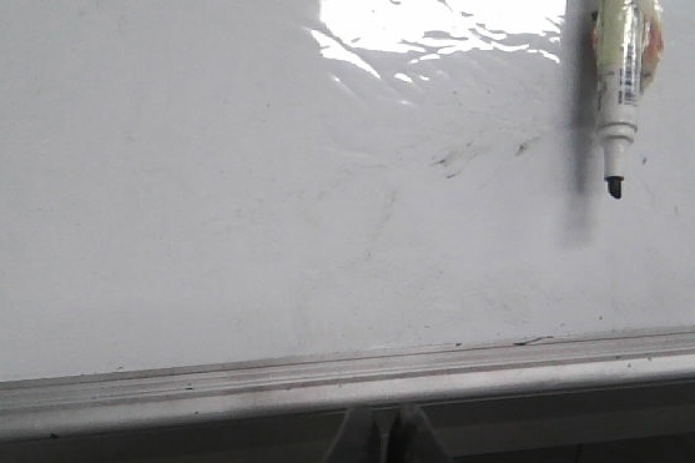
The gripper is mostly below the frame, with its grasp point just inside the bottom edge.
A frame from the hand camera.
Where does the marker at column 629, row 44 sit laterally compared with the fingertips?
right: 94 mm

How far is the marker at column 629, row 44 from me, looking through this camera?
around 232 mm

Point the gripper at the marker at column 629, row 44: going by the camera picture, up or down?
up

